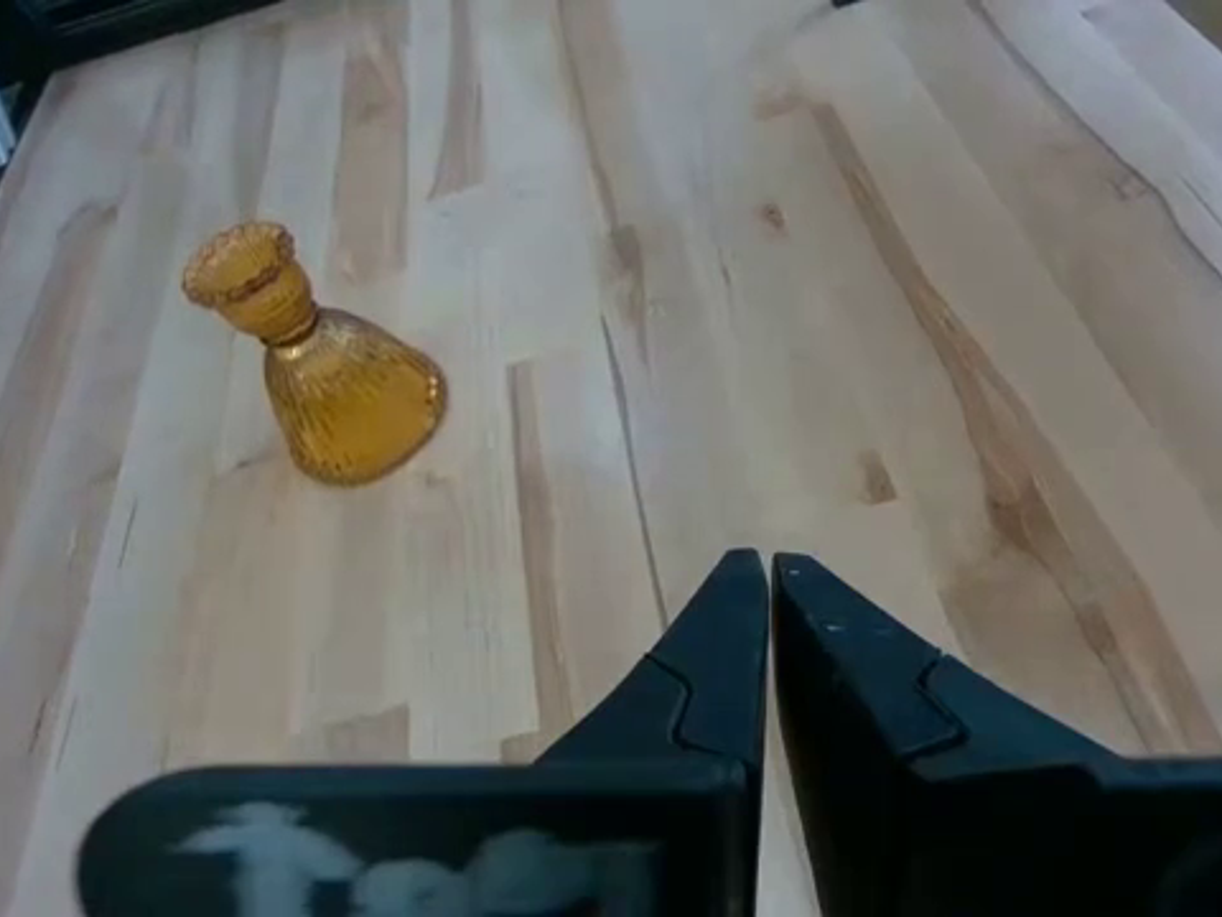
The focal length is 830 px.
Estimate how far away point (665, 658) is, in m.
0.075
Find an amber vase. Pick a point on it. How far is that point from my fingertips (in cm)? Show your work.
Where the fingertips would meet: pixel (783, 601), depth: about 10.9 cm
Amber vase: pixel (355, 385), depth: about 31.3 cm
Forward = object depth - fingertip depth = 31.3 - 10.9 = 20.4 cm
Right of the fingertips: about -14.2 cm
Down from the fingertips: about -4.6 cm
Total distance = sqrt(forward^2 + right^2 + down^2) = sqrt(20.4^2 + (-14.2)^2 + (-4.6)^2) = 25.3 cm
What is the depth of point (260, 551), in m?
0.319
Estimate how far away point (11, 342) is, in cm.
42.4
